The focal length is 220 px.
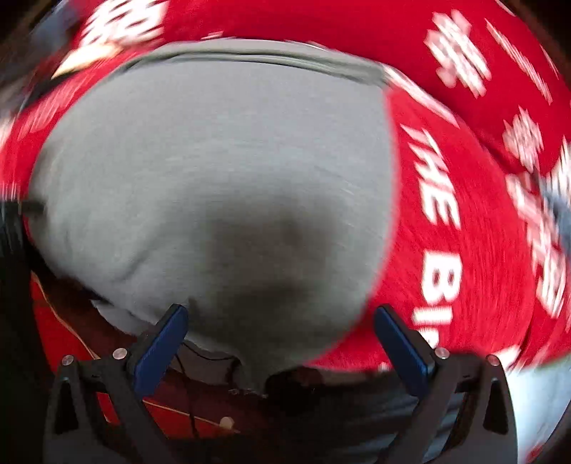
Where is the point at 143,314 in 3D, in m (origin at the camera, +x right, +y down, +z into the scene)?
(-0.084, 0.044, 0.112)

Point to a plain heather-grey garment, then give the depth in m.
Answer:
(214, 185), 0.118 m

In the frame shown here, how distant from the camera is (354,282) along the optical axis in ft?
0.37

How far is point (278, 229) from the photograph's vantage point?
0.375 feet

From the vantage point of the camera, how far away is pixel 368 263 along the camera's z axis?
0.376 feet

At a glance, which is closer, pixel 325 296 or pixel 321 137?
pixel 325 296

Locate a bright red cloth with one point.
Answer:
(474, 250)

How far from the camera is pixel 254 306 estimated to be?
4.23 inches

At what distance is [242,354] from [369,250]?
9.2 cm

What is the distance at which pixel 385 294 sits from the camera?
11.4 centimetres

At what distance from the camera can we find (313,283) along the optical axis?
0.11 meters

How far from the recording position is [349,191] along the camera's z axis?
123 millimetres

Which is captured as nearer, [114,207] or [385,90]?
[114,207]

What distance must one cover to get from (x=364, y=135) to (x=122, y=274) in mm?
189

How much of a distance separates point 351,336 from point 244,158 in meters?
0.12

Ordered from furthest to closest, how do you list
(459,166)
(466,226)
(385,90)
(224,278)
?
(385,90), (459,166), (466,226), (224,278)

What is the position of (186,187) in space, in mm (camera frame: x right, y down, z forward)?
(-54, -32, 117)

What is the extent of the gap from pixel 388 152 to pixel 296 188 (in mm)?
82

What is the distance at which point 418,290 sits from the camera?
0.12m
